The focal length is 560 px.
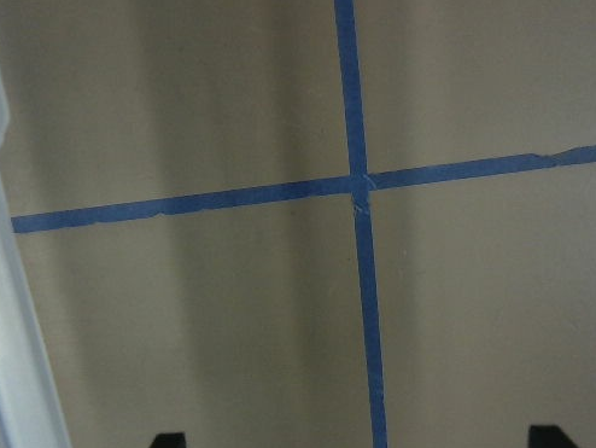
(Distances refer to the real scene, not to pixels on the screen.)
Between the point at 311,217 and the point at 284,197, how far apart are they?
0.067 feet

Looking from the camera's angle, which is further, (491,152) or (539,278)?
(539,278)

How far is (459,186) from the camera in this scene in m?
0.327

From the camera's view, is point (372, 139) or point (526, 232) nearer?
point (372, 139)

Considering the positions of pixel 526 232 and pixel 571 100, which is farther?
pixel 526 232

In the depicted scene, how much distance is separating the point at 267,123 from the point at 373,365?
16.8cm

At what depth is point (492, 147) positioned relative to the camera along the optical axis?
32.1cm

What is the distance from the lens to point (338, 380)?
0.363m

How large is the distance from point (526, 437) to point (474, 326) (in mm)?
99

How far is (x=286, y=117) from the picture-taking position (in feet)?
1.021

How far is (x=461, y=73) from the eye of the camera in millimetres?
308

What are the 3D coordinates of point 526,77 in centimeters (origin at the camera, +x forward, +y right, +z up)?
(31.1, 12.7, 8.1)

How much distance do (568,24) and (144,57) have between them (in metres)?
0.228

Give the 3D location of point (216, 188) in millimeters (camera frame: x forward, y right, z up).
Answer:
(321, -46, 20)

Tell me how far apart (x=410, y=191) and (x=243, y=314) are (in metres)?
0.126

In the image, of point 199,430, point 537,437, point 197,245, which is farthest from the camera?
point 199,430

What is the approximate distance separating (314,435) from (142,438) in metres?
0.113

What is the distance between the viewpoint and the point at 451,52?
0.305 m

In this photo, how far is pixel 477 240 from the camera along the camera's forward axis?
1.109ft

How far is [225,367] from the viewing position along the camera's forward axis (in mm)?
356

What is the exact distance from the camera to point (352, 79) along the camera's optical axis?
307mm

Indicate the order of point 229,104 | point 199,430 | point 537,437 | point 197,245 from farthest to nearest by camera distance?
point 199,430 > point 197,245 > point 229,104 > point 537,437

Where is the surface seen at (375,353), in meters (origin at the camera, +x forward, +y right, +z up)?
(0.358, 0.050, -0.083)
